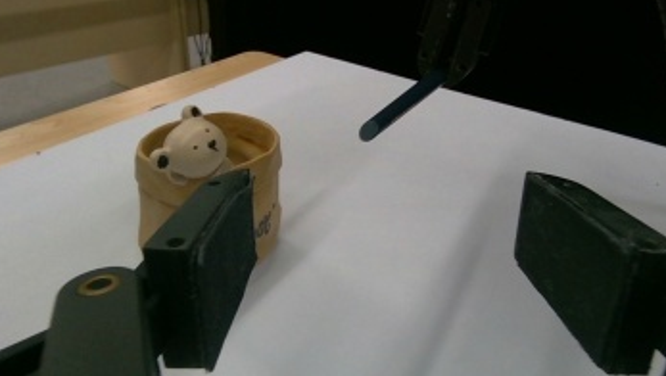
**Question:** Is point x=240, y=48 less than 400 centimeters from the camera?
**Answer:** Yep

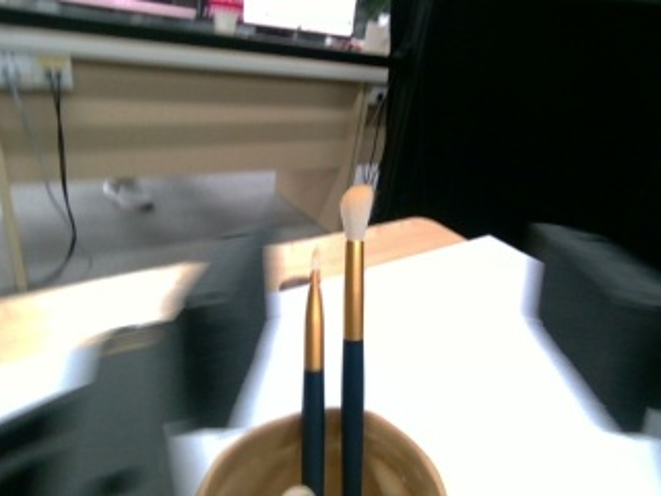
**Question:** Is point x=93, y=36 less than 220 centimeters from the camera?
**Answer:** Yep

